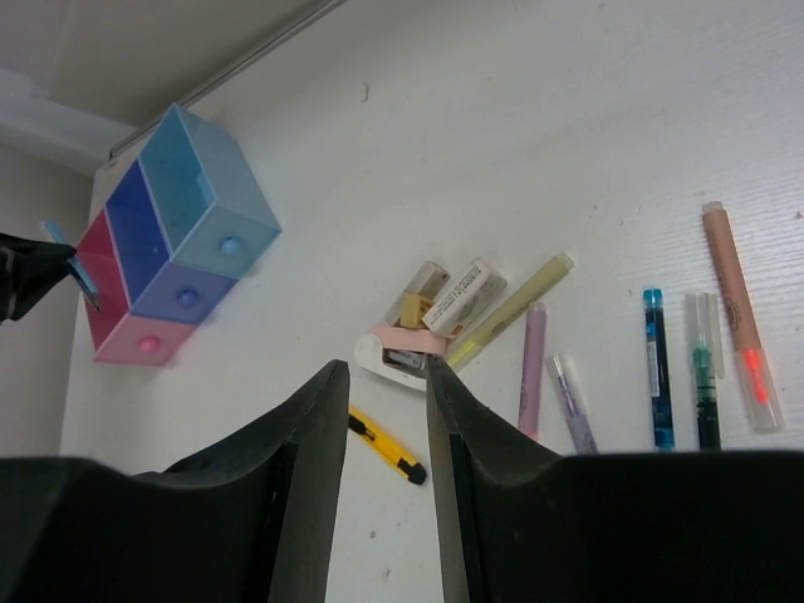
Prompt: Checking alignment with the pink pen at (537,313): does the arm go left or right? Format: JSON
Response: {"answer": "right"}

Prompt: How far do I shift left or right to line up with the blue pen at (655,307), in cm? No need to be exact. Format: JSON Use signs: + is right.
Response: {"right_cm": 14}

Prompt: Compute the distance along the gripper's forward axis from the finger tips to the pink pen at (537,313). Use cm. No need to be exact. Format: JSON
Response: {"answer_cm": 11}

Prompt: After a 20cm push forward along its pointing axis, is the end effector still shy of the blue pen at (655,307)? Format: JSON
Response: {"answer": false}

